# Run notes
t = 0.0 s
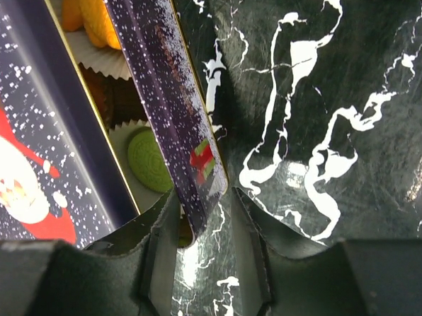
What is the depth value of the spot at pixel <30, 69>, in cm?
10.5
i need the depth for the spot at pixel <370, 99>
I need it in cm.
13.7
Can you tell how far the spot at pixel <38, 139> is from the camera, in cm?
12.0
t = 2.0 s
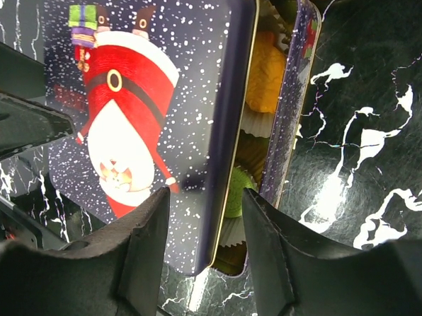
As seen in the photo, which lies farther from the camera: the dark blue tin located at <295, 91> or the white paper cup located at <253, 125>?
white paper cup
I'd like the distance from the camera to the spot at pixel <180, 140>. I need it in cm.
14.6
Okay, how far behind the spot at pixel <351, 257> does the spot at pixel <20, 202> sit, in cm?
37.0
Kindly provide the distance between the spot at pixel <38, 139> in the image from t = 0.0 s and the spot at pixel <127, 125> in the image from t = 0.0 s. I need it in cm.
6.7
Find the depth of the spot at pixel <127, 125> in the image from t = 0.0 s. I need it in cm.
18.2
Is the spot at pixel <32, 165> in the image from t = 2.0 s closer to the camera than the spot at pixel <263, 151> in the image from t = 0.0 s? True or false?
False
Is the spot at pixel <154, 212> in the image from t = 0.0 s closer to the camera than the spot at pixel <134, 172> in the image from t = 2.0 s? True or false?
True
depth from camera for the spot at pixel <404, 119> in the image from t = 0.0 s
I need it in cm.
13.6
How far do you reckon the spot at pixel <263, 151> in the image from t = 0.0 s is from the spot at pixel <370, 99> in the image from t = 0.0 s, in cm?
6.2
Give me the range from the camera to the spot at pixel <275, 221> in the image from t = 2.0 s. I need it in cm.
9.5
